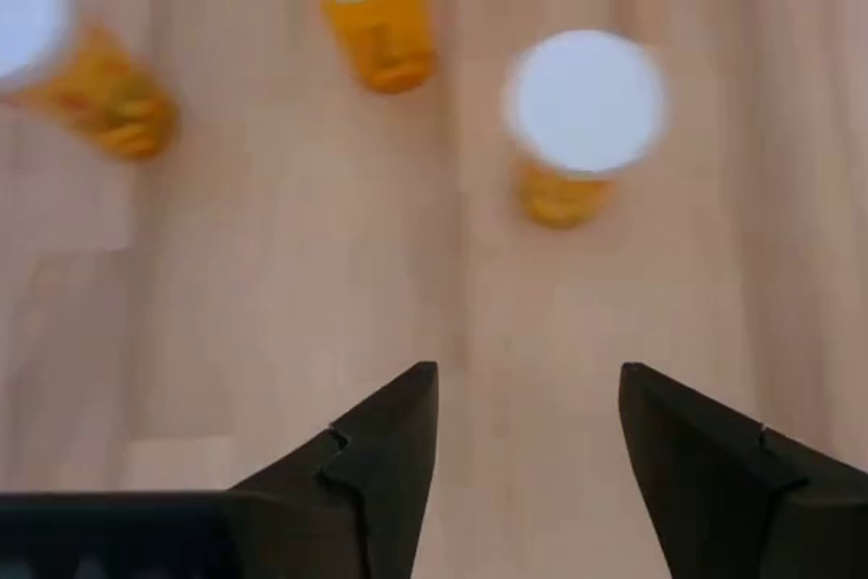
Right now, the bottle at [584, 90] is 3.5 inches from the gripper tips.
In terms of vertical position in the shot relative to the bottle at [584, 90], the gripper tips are further down.
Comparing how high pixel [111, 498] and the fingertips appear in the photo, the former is lower.
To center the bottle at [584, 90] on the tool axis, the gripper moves 0.7 inches to the right and 2.3 inches up.
